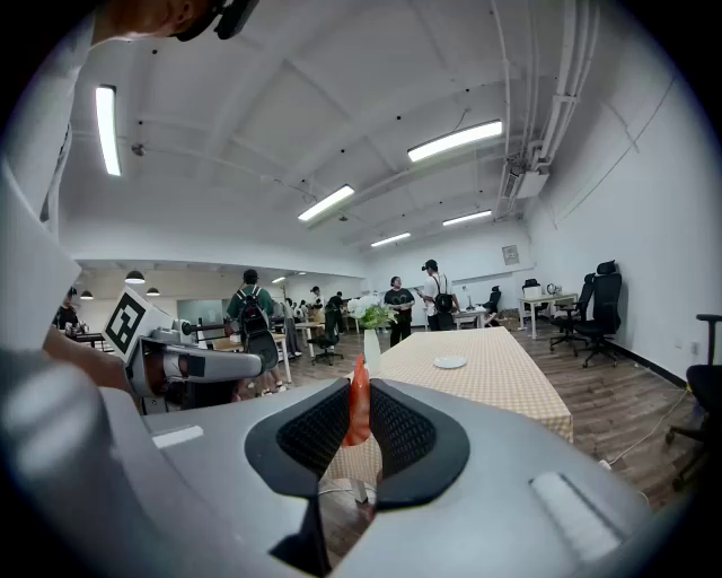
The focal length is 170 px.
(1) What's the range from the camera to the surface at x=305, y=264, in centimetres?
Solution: The surface at x=305, y=264 sits about 421.5 centimetres away.
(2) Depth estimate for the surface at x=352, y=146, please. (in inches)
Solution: Its depth is about 89.8 inches.
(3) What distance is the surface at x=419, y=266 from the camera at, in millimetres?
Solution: Roughly 5486 millimetres from the viewpoint.
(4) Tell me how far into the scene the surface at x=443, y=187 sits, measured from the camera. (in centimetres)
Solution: About 331.9 centimetres from the camera.
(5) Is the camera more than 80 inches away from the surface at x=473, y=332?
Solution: nope
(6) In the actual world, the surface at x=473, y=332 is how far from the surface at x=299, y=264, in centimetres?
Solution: Best guess: 390.8 centimetres.
